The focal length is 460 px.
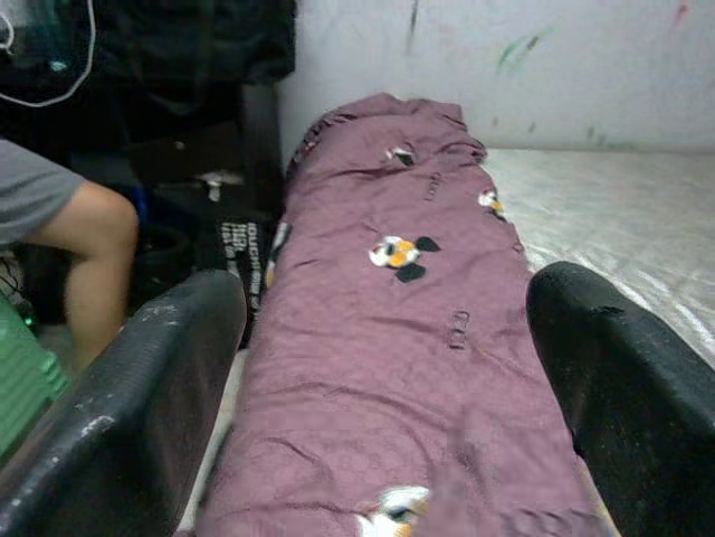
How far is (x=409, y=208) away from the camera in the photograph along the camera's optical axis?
0.95 meters

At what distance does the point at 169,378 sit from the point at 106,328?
3.156 ft

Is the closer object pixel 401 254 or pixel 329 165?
pixel 401 254

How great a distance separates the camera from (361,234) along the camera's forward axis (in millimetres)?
868

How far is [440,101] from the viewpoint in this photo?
1.33m

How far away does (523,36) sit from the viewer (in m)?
1.25

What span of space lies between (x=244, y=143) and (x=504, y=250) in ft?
2.07

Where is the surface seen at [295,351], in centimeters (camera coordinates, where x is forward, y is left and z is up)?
(60.5, 8.6, -11.1)

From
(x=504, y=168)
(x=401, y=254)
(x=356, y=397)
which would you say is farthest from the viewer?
(x=504, y=168)

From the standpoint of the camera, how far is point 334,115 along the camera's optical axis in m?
1.29

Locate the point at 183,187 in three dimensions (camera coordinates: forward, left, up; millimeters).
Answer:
(1109, 432, 198)

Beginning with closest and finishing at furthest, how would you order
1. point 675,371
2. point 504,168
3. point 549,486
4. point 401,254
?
point 675,371
point 549,486
point 401,254
point 504,168

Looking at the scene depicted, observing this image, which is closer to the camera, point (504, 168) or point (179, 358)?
point (179, 358)

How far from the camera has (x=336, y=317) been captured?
0.67 metres

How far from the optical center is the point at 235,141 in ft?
3.45

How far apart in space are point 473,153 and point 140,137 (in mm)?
818

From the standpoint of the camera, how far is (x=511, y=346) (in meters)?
0.60

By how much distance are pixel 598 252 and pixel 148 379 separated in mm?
937

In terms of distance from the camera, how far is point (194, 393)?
74mm

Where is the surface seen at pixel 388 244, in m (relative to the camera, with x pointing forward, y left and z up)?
(0.835, -0.051, 0.044)

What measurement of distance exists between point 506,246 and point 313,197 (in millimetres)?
419

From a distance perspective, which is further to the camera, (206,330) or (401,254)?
(401,254)

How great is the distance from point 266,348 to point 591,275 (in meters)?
0.57
